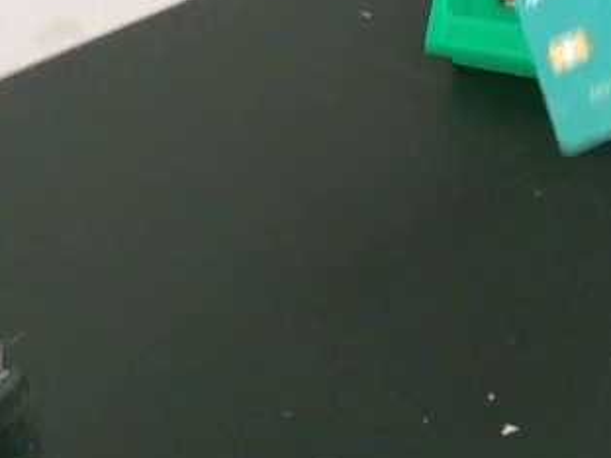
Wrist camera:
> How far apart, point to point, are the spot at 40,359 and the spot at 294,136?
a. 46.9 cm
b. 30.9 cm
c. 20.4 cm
c
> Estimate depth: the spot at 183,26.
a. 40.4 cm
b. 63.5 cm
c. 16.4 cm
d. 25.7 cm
b
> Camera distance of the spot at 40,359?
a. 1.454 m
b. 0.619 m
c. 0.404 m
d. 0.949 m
c
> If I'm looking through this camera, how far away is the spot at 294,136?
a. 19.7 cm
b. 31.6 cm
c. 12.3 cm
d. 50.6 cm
d
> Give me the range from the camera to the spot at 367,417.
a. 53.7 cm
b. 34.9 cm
b
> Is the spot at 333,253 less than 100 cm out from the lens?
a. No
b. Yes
b
